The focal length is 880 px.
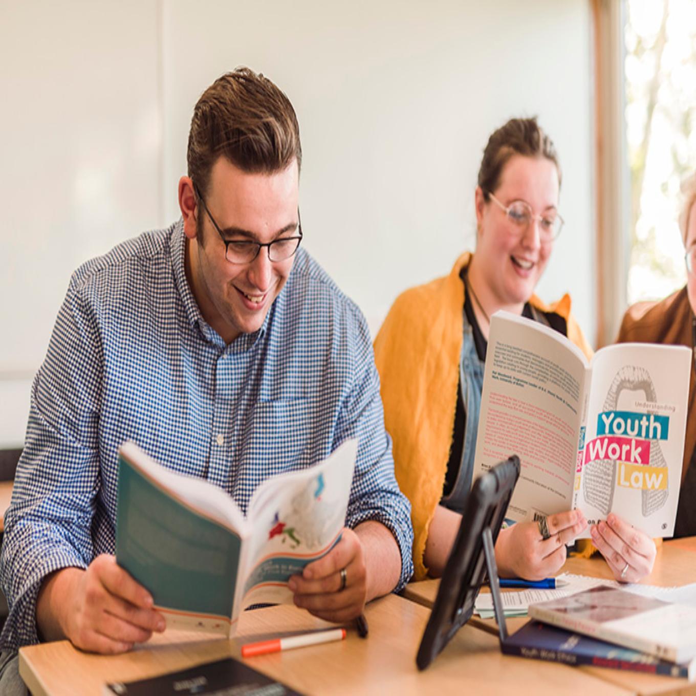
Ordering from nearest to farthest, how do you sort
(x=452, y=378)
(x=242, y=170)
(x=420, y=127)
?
(x=242, y=170) → (x=452, y=378) → (x=420, y=127)

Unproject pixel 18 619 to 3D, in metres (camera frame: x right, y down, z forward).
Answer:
(-0.50, 0.41, 1.33)

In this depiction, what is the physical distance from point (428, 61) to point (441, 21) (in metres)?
0.20

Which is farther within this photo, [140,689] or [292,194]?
[292,194]

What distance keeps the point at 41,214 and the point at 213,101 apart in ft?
5.53

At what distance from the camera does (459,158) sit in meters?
3.90

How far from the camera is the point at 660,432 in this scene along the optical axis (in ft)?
4.99

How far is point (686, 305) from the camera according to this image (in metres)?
2.09

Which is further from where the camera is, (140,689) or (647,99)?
(647,99)

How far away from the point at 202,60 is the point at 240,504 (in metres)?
2.26

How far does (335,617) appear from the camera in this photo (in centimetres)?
127

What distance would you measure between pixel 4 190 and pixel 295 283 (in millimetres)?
1620

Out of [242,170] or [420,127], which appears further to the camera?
[420,127]

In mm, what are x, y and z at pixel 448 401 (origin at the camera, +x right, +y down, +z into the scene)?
(230, 122, 2004)

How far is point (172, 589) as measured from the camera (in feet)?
3.69

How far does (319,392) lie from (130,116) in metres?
1.93

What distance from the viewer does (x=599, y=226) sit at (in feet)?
14.2

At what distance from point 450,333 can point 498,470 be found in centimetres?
94

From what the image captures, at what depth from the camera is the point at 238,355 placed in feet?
5.27

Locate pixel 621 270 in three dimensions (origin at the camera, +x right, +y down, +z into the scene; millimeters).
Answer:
(1323, -372, 4242)

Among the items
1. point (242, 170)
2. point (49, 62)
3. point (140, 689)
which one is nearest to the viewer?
point (140, 689)

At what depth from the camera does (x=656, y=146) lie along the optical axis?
4020mm

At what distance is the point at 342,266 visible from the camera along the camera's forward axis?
3.62 meters
